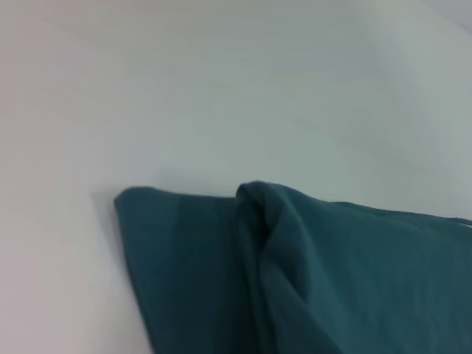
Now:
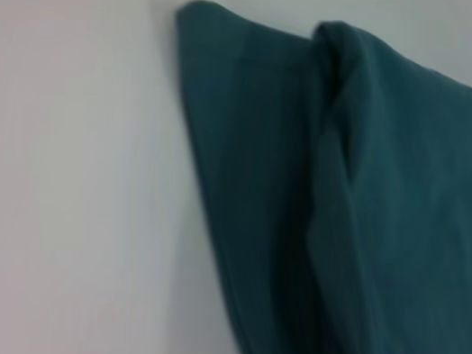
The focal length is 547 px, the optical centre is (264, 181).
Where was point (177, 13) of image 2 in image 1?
[115, 200]
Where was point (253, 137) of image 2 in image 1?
[197, 294]
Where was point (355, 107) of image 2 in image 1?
[281, 251]
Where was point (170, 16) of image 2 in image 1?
[110, 204]
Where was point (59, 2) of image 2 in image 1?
[11, 212]
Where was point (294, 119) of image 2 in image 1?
[231, 270]
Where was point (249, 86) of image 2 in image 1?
[187, 249]
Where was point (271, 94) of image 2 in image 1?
[208, 252]
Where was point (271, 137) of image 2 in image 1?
[213, 291]
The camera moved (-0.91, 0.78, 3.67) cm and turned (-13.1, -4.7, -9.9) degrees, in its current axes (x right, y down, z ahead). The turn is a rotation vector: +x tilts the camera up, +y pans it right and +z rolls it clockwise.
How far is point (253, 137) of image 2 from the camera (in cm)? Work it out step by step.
Same point in image 1: (197, 294)
Lens distortion: small
Corrected for the turn = (197, 294) rotated by (13.1, 4.7, 9.9) degrees = (236, 159)
Disparity in y = 159 - 137 = 22 px
Pixels from centre = 159 - 181 = -22 px
Depth = (focal length * move down - pixels from centre * move ahead) / disparity = (547 * 0.78 - (-22) * 3.67) / 22 = (426.66 - (-80.74)) / 22 = 507.4 / 22 = 23.1 cm
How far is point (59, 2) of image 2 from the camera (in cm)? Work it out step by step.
Same point in image 1: (11, 212)
Lens distortion: small
Corrected for the turn = (11, 212) rotated by (13.1, 4.7, 9.9) degrees = (68, 48)
Disparity in y = 48 - 2 = 46 px
Pixels from centre = 48 - 181 = -133 px
Depth = (focal length * move down - pixels from centre * move ahead) / disparity = (547 * 0.78 - (-133) * 3.67) / 46 = (426.66 - (-488.11)) / 46 = 914.77 / 46 = 19.9 cm
